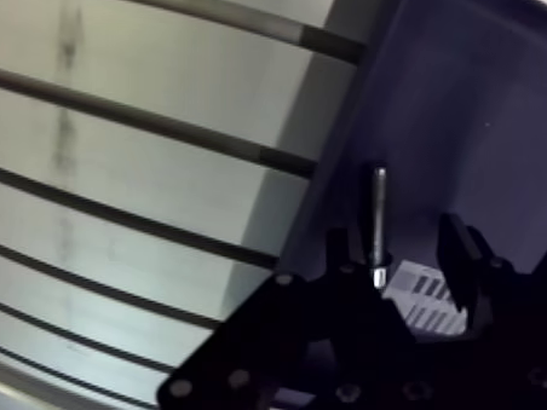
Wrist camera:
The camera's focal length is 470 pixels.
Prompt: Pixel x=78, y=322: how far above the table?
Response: Around 0.0 cm

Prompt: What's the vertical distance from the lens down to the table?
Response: Around 16.5 cm

